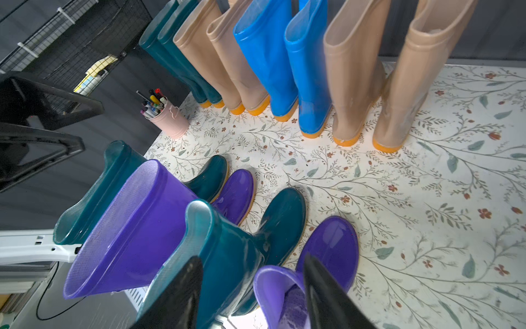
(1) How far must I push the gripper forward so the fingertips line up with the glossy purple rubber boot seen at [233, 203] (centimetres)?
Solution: 29.4 cm
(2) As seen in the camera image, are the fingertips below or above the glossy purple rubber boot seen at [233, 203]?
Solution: below
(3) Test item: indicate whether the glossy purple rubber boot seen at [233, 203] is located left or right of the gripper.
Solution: left
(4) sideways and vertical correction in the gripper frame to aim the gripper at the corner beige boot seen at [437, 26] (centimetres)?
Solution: right by 18.5 cm, then up by 11.8 cm
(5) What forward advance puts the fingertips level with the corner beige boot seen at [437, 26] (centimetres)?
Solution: 16.4 cm
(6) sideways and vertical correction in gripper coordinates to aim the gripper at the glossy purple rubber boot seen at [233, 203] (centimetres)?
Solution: left by 5.6 cm, then down by 19.6 cm
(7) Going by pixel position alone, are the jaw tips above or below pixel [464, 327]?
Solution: above
